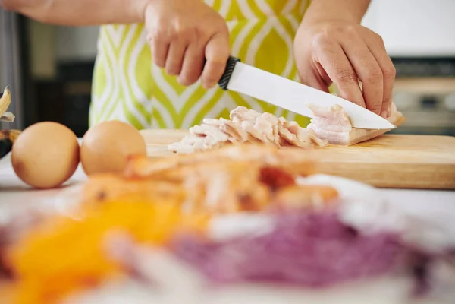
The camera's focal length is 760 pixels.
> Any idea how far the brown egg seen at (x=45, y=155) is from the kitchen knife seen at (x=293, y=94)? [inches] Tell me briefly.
They're about 10.8 inches apart.
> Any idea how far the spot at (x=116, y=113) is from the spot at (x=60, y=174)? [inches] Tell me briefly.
They're about 12.7 inches apart.
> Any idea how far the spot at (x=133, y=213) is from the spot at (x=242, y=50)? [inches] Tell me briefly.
They're about 17.7 inches apart.
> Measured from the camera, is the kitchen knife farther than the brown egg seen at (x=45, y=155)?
Yes
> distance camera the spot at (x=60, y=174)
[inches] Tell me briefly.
I'd say 21.5 inches.
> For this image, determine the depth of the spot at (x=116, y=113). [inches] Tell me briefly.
34.0 inches.
